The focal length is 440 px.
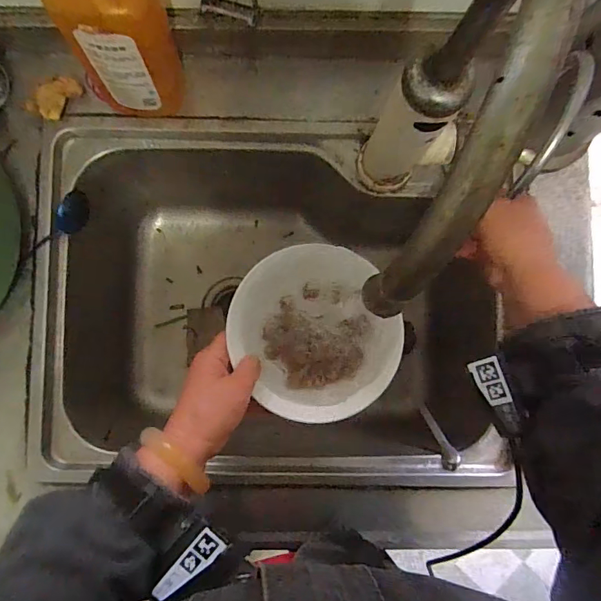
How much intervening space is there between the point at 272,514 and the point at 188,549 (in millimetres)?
202

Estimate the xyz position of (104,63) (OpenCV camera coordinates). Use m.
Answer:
(-0.189, -0.227, 0.421)

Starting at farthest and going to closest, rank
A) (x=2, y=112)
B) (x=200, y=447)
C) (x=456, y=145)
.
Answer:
(x=2, y=112)
(x=456, y=145)
(x=200, y=447)

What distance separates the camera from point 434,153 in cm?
47.9

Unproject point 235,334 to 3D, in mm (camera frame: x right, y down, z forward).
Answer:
(-65, 34, 428)

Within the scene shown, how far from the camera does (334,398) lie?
1.408ft

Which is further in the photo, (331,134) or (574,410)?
(331,134)

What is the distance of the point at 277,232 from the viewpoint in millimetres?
765

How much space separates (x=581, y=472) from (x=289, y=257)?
289 millimetres

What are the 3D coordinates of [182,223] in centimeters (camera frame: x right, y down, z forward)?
(-20.0, -12.9, 73.3)

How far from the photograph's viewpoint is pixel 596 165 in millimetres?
1612

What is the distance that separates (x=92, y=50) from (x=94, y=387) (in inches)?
18.34

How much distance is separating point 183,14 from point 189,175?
0.262 metres

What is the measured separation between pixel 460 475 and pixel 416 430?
185 millimetres

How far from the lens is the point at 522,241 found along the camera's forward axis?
387 mm

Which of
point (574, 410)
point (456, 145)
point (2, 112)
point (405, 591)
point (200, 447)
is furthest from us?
point (2, 112)

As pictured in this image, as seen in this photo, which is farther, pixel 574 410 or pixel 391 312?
pixel 574 410

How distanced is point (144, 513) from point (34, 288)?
0.322m

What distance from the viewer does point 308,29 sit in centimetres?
51.7

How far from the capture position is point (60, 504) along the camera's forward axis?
31.7 cm

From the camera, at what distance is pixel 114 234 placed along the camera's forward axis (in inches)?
26.78

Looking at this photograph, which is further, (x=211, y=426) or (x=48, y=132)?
(x=48, y=132)

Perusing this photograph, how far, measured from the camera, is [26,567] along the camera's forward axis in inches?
10.90
